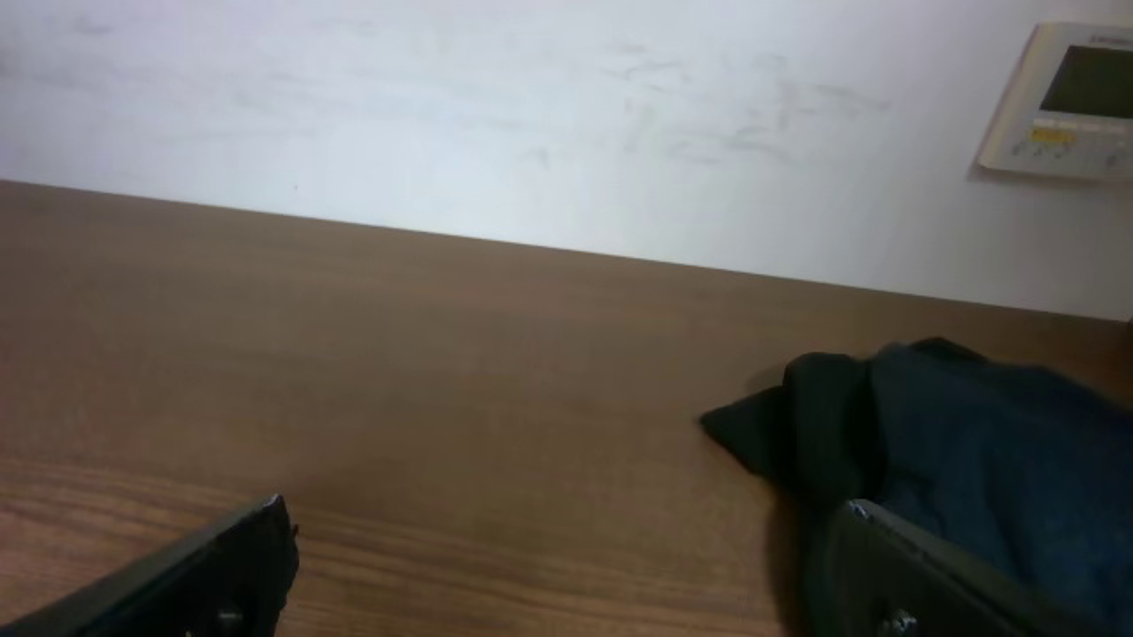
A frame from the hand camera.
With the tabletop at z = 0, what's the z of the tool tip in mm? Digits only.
170
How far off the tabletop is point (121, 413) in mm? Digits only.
0
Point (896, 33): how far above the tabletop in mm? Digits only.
241
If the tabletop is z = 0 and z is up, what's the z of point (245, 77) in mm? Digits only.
143
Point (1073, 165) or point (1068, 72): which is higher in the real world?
point (1068, 72)
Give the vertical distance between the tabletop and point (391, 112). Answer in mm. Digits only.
124
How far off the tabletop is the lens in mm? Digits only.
247
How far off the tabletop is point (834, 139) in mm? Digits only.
147
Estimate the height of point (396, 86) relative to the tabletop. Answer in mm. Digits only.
149
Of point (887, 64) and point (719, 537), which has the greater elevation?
point (887, 64)
